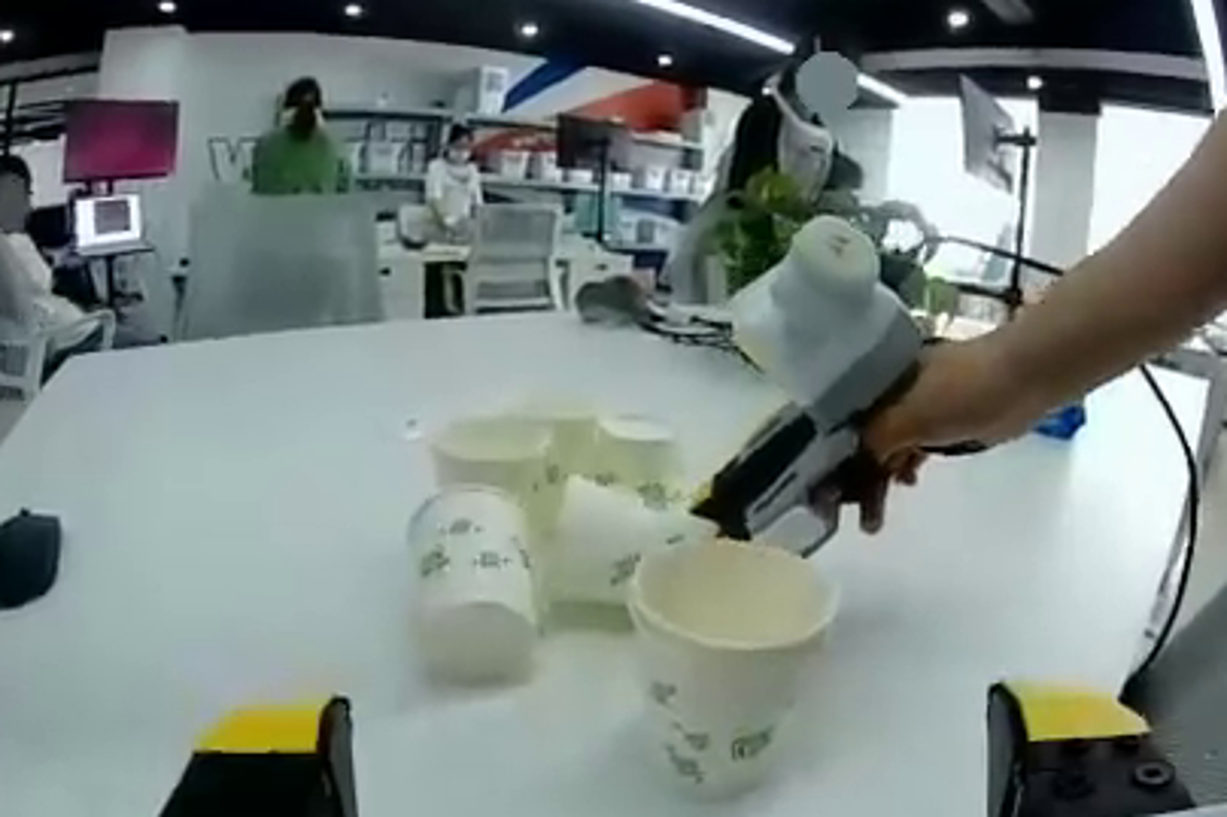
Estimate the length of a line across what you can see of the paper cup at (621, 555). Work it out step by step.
Actual span ≈ 5.7 cm
Endpoints: (605, 602), (641, 502)
Apparent span = √((641 - 605)² + (602 - 502)²) = 106 px
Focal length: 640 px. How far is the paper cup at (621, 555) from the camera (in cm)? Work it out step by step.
Depth = focal length · actual span / apparent span = 640 · 5.7 / 106 = 34.4 cm
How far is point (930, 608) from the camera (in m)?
0.369
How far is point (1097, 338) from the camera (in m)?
0.248
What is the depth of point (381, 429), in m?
0.589
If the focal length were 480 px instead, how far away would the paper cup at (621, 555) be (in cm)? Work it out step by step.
Depth = focal length · actual span / apparent span = 480 · 5.7 / 106 = 25.8 cm
